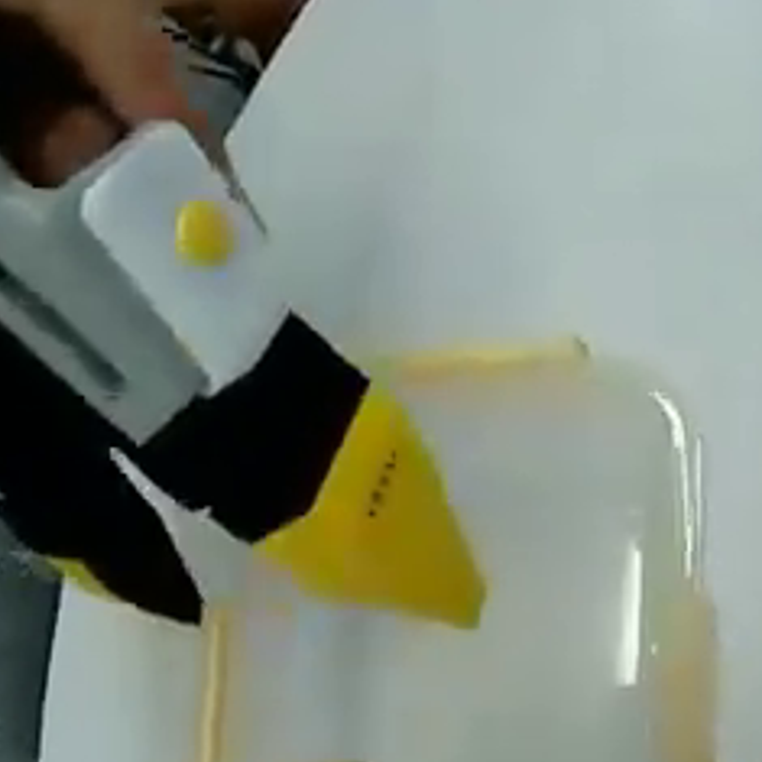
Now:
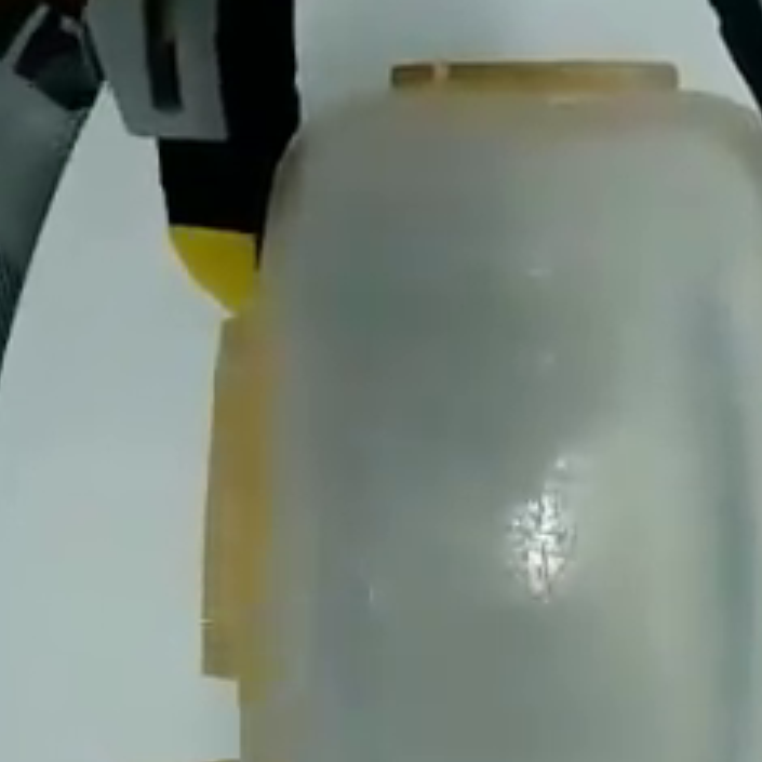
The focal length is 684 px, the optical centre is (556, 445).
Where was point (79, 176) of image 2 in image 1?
[255, 108]
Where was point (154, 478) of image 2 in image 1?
[282, 259]
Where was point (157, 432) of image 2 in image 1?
[289, 234]
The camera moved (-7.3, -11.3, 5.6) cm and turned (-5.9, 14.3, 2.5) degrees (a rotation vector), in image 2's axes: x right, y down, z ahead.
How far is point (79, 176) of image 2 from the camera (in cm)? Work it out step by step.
In image 1: (255, 108)
Lens distortion: too large to triangulate
Depth by eye ≈ 20.2 cm
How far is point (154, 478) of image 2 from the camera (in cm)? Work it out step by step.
In image 1: (282, 259)
Lens distortion: too large to triangulate
Depth by eye ≈ 17.6 cm
